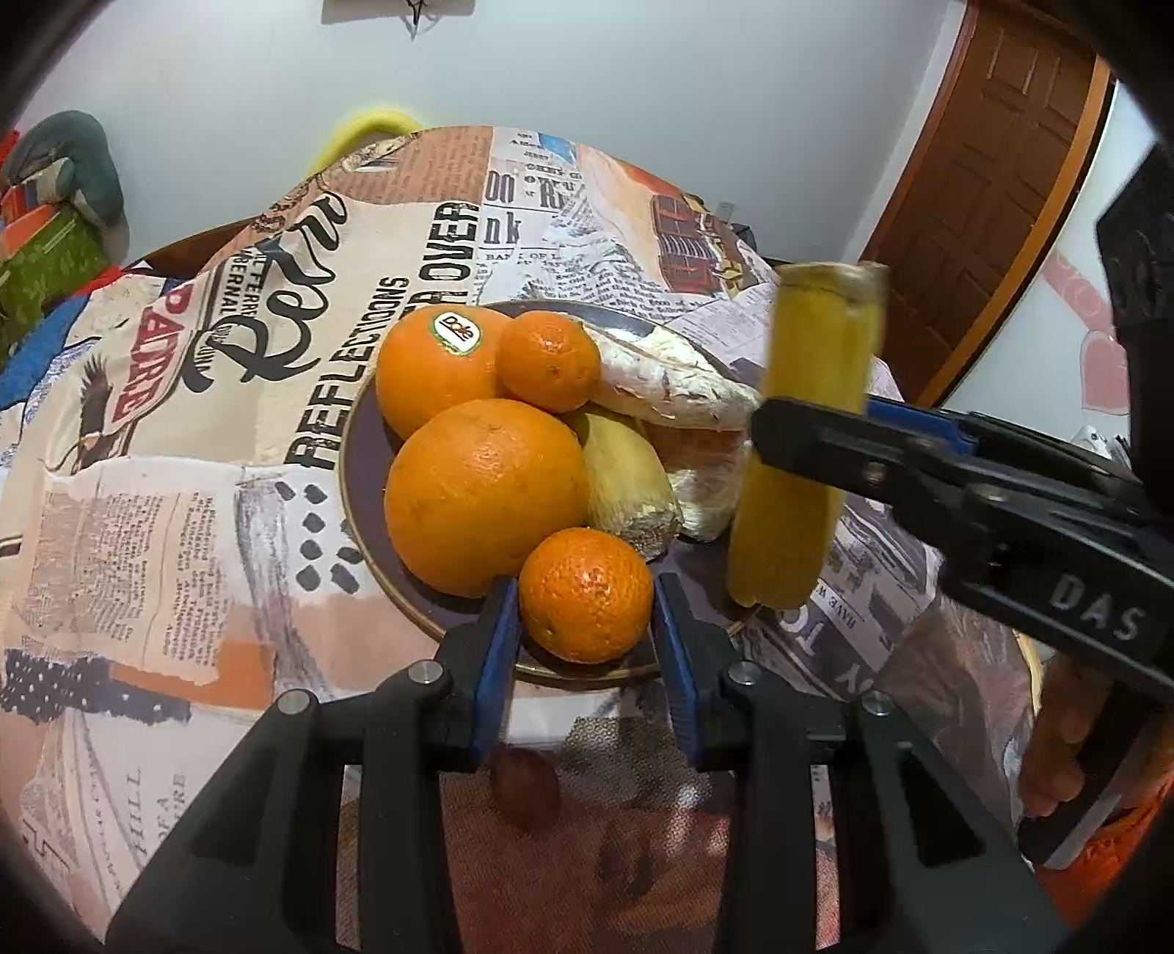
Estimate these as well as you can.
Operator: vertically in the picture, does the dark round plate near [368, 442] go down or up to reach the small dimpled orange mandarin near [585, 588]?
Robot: Down.
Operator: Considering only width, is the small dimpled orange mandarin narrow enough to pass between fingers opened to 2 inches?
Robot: Yes.
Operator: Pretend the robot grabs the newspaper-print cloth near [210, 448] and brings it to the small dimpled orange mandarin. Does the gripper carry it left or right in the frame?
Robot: Right.
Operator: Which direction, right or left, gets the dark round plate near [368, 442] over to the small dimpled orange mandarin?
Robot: Right.
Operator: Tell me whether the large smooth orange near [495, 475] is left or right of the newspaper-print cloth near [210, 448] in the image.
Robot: Right.
